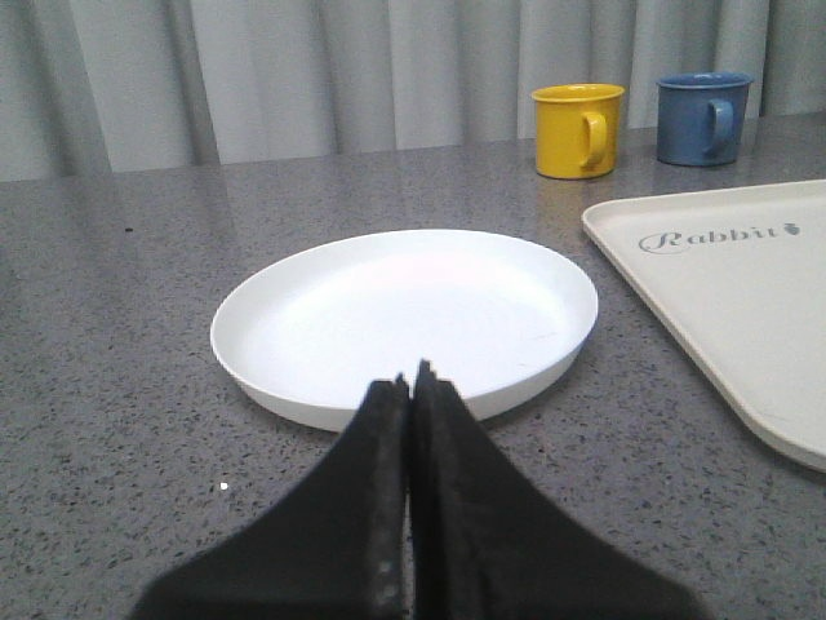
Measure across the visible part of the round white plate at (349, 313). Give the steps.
Physical size ≈ 17.3 cm
Opposite edges: (212, 344), (597, 310)
Size in pixels = √((597 − 212)² + (344 − 310)²) = 386 px
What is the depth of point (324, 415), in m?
0.24
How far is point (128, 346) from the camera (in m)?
0.33
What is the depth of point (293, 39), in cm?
66.0
